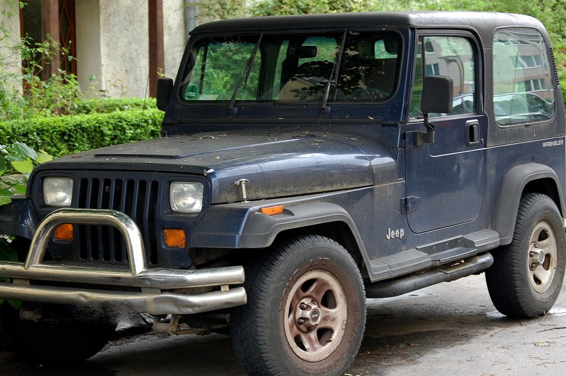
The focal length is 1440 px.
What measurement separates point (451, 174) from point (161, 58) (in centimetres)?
1352

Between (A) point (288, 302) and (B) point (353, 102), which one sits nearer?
(A) point (288, 302)

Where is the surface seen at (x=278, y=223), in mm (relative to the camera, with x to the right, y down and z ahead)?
(-22, 177, 7150)

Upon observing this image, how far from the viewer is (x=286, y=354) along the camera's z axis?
7.44m

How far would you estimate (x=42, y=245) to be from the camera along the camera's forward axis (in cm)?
741

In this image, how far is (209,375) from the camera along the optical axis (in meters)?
8.57

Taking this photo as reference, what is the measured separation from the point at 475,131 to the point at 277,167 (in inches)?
97.3

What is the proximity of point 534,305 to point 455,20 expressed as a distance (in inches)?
86.0

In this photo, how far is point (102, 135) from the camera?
56.0ft

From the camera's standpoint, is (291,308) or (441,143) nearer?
(291,308)

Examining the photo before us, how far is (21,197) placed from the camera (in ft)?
27.1

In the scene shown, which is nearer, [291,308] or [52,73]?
[291,308]

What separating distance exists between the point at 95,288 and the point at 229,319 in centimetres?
71

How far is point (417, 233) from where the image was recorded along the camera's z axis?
9046mm

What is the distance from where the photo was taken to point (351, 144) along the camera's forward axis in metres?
8.63

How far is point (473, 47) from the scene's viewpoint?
9.93 meters

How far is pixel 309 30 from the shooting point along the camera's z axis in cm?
944

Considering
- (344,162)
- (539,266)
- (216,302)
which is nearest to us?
(216,302)

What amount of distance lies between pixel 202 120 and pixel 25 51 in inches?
260

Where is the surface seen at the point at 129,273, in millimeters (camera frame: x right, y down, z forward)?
(-749, 415, 6999)

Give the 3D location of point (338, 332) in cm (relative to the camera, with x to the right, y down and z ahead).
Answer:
(31, 80, 793)

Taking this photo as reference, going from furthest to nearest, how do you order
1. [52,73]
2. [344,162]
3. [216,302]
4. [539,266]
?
[52,73]
[539,266]
[344,162]
[216,302]

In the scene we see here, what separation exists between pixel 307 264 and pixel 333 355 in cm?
63
